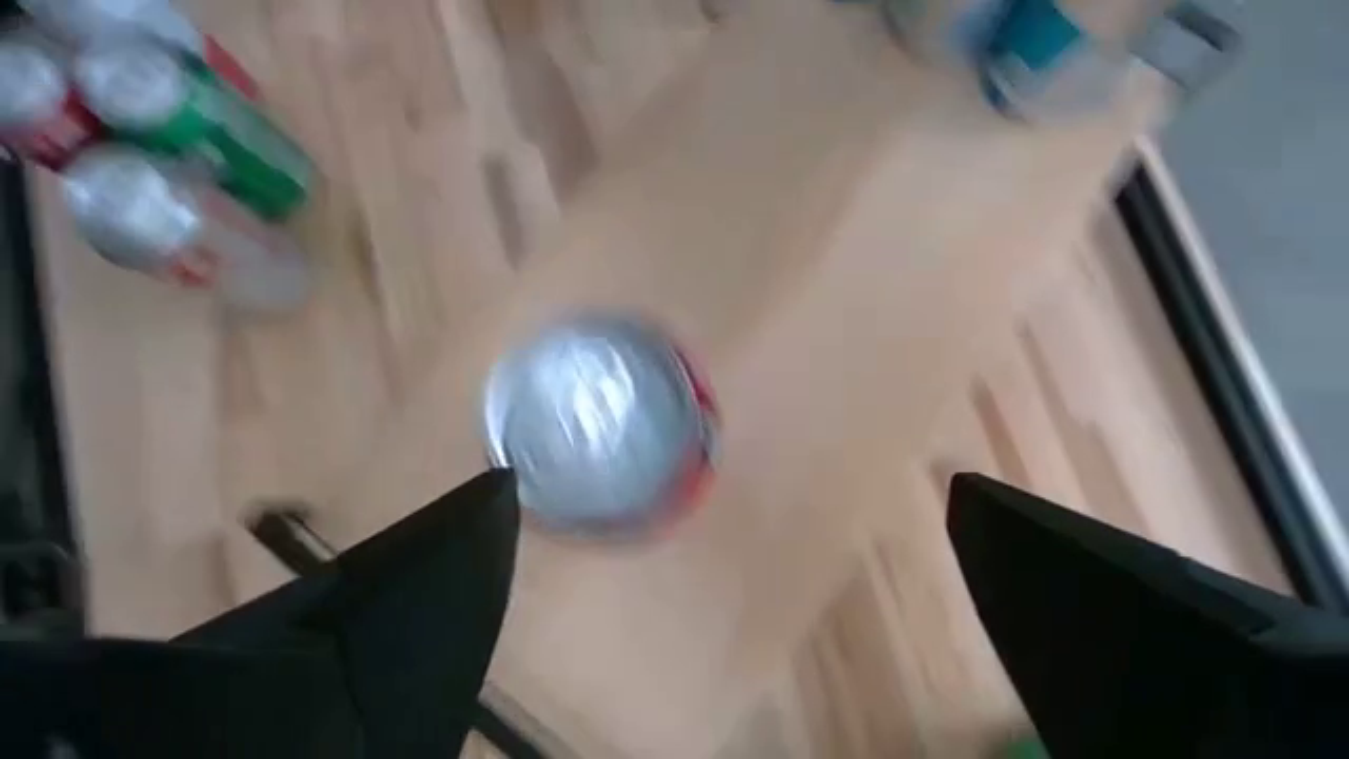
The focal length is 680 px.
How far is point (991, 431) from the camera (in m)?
0.436
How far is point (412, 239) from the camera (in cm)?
47.3
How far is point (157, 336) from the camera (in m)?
0.468
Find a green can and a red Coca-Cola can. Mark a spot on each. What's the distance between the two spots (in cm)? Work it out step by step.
Green can: at (161, 102), depth: about 36.2 cm
Red Coca-Cola can: at (49, 125), depth: about 36.6 cm
Difference in the image plane: about 6.4 cm
Depth difference = 36.6 - 36.2 = 0.4 cm
Distance = sqrt(difference in the image plane^2 + depth difference^2) = sqrt(6.4^2 + 0.4^2) = 6.4 cm
